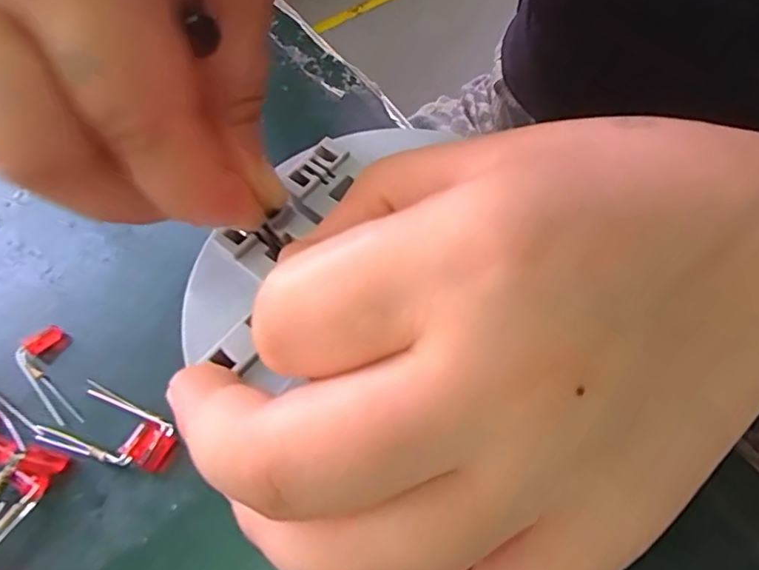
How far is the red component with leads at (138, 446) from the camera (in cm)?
13.6
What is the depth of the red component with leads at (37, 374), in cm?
14.7
